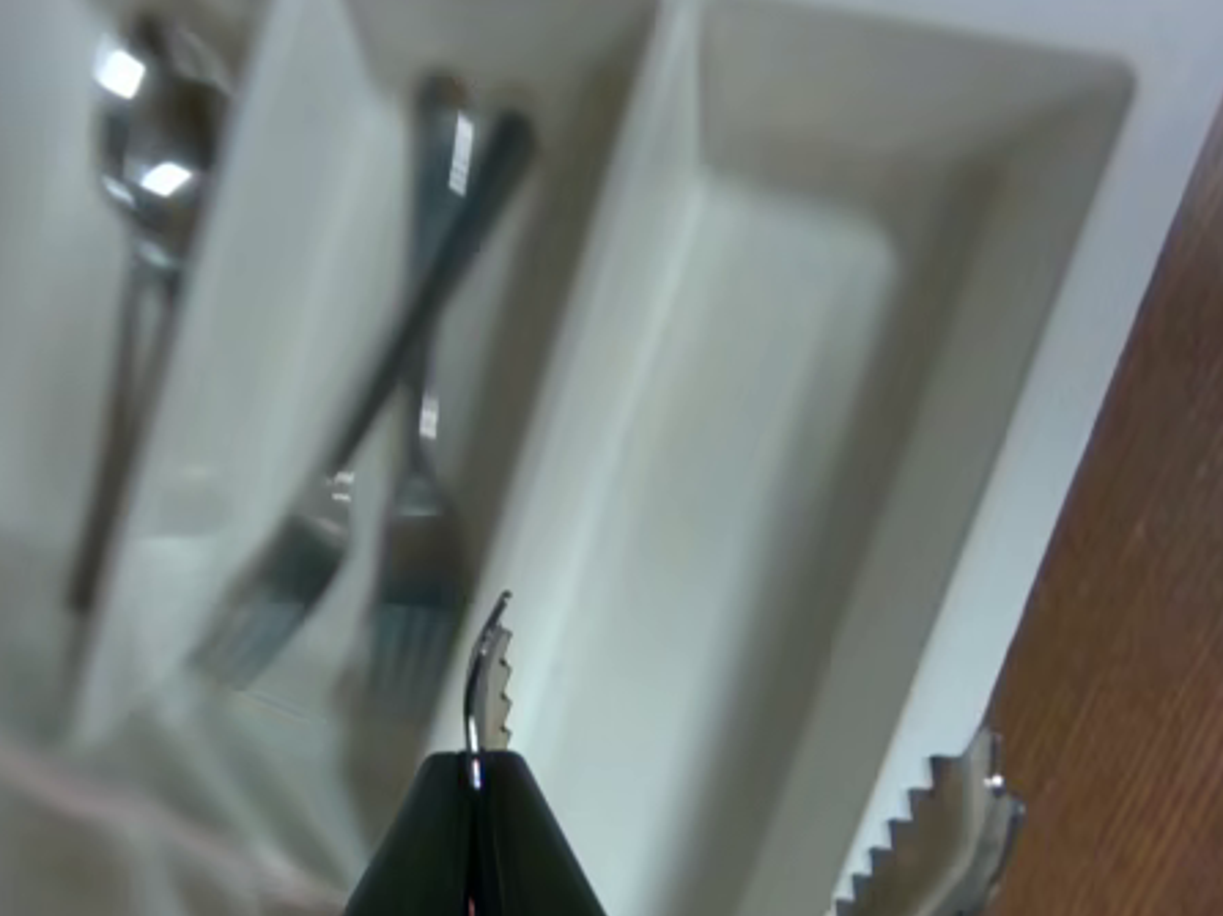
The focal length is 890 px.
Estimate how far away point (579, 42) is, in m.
0.245
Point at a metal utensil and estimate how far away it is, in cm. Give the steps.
Pixel: (281, 582)
Opposite edges: (224, 680), (534, 144)
Span in pixels = sqrt((534 - 224)**2 + (680 - 144)**2) = 619 px
Physical span ~ 19.2 cm
Depth = focal length * physical span / span in pixels = 890 * 19.2 / 619 = 27.6 cm
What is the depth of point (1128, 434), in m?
0.225
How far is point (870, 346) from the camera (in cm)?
24.1
